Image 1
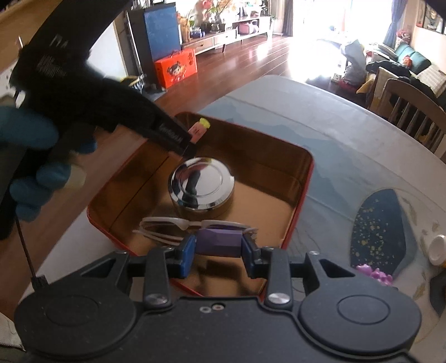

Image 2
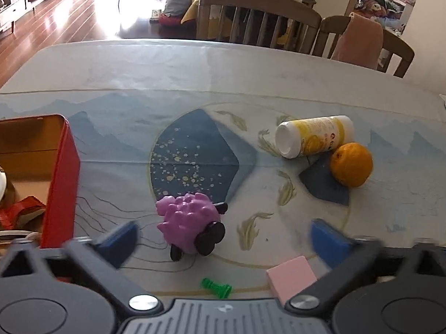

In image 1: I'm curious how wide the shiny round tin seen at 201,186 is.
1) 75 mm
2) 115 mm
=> 1
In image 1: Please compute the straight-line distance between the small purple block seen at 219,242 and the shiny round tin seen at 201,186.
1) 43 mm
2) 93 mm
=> 2
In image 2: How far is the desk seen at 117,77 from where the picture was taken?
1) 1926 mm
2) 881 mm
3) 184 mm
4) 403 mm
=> 4
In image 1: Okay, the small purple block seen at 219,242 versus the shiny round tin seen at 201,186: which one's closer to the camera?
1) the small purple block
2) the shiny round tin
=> 1
